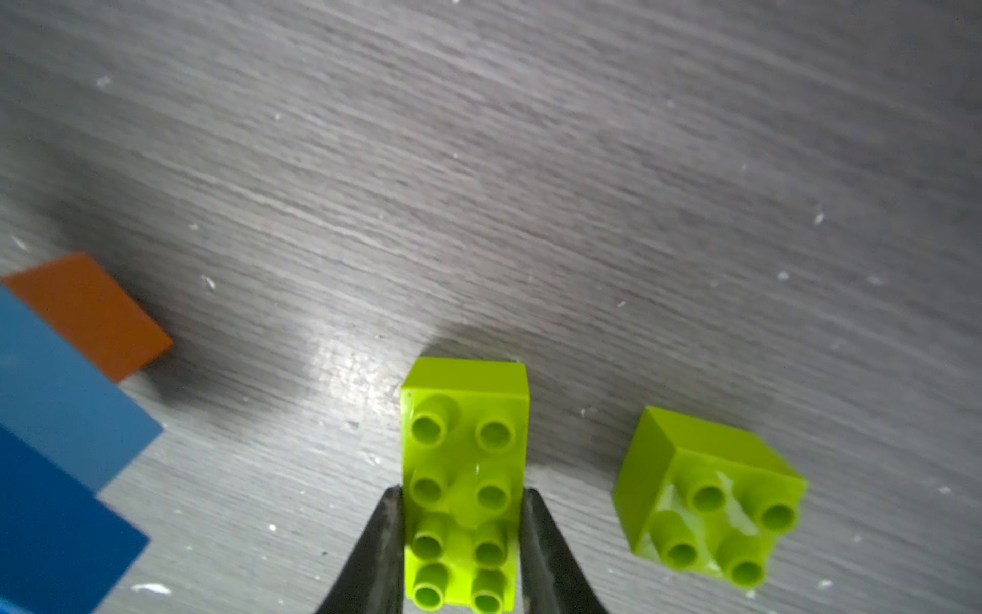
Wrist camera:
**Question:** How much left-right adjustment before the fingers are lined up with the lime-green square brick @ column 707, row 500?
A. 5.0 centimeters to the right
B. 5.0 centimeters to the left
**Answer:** A. 5.0 centimeters to the right

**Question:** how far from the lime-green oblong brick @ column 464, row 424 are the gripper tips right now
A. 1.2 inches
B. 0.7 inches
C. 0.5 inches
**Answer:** A. 1.2 inches

